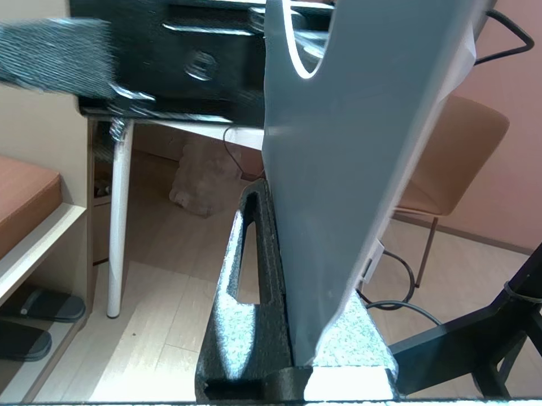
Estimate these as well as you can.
- The black stand seen at (525, 316) vs the tan chair seen at (458, 147): is the first one nearer the camera?
- Yes
- I'm wondering how far the black stand seen at (525, 316) is from the tan chair seen at (458, 147). I need it in mm.
- 1221 millimetres
- Please report the distance between the lens and pixel (70, 291). I need it in mm.
- 1025 millimetres
- dist pixel (144, 278) to pixel (101, 264)? I need it in mm.
- 168 millimetres
- Camera-wise, pixel (48, 306) or pixel (144, 278), which is closer?
- Pixel (48, 306)
- Along the viewing direction, how far away is pixel (119, 274)? I need it in mm.
- 1030 millimetres
- camera to pixel (457, 176) longer than camera to pixel (105, 339)?
- Yes
